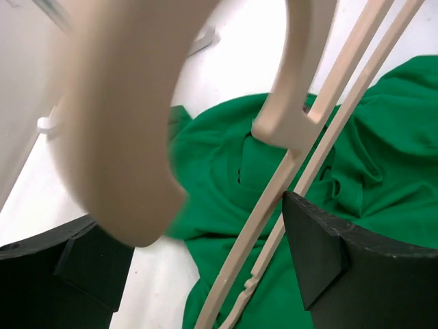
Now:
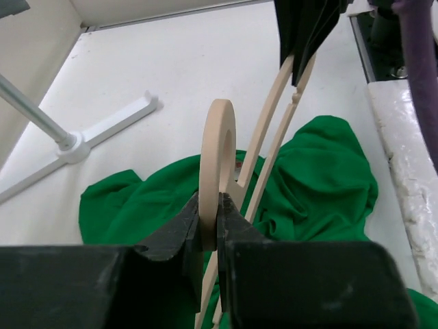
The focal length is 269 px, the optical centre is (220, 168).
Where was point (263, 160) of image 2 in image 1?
[337, 107]
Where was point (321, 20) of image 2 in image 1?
out of view
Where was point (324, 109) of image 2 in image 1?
[427, 46]
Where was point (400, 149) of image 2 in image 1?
out of view
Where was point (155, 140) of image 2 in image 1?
[208, 78]
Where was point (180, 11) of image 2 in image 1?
out of view
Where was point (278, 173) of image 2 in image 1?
[354, 124]
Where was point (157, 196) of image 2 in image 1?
[205, 139]
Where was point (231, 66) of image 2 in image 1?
out of view
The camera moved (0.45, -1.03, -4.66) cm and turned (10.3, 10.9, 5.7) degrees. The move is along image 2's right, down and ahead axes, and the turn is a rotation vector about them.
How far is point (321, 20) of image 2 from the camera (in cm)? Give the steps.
In image 1: out of view, so can't triangulate
Depth by eye ≈ 24.9 cm
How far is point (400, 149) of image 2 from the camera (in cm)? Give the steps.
In image 1: out of view, so can't triangulate
Depth by eye ≈ 37.6 cm
